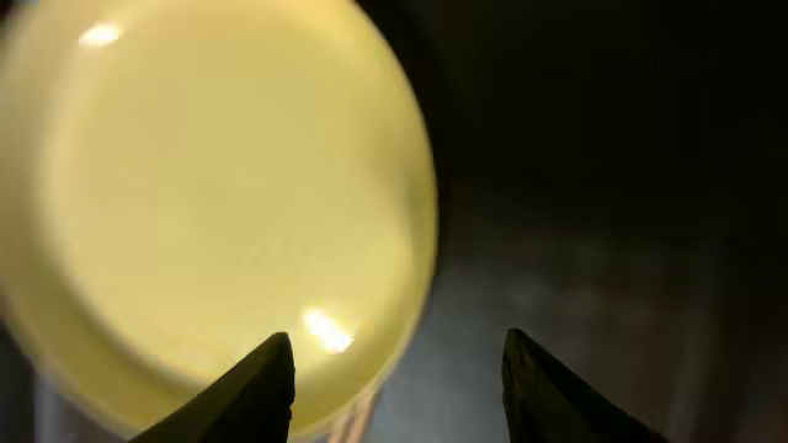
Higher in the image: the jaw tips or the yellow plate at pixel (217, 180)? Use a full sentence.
In the image, the yellow plate at pixel (217, 180) appears higher than the jaw tips.

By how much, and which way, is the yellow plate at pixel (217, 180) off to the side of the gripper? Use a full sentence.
Compared with the fingertips, the yellow plate at pixel (217, 180) sits off to the side by 6.6 cm left.

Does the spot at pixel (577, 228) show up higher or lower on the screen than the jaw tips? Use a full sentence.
The spot at pixel (577, 228) is higher in the 2D image.

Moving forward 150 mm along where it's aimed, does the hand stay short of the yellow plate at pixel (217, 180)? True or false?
false

